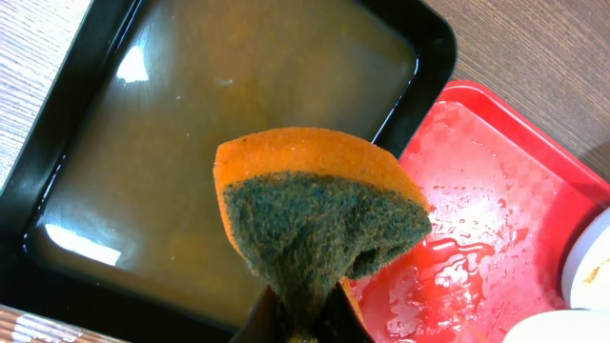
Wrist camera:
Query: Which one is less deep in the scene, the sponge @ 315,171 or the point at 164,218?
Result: The sponge @ 315,171
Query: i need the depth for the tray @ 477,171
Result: About 258mm
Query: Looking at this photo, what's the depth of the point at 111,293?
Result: About 211mm
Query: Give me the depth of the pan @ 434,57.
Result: About 202mm
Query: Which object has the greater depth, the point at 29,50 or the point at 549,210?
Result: The point at 549,210
